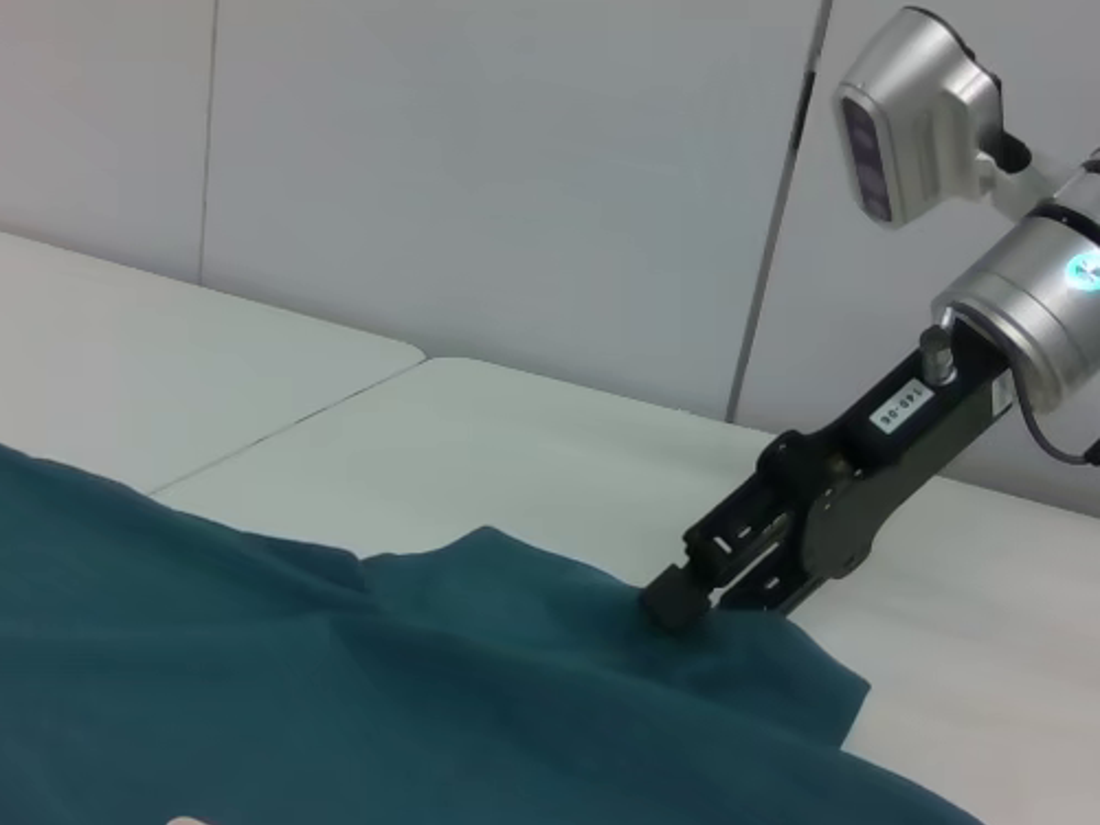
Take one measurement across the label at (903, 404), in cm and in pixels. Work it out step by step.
Real size ≈ 2.2 cm
Opposite edges: (880, 427), (923, 386)
Size in pixels = √((923 - 880)² + (427 - 386)²) = 59 px
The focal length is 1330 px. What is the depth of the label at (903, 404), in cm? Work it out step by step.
Distance = focal length · real size / size in pixels = 1330 · 2.2 / 59 = 49.6 cm
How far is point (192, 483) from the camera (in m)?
0.626
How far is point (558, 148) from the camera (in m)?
0.816
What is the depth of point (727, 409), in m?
0.818
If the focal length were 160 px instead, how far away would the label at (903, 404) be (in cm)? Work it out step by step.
Distance = focal length · real size / size in pixels = 160 · 2.2 / 59 = 6.0 cm
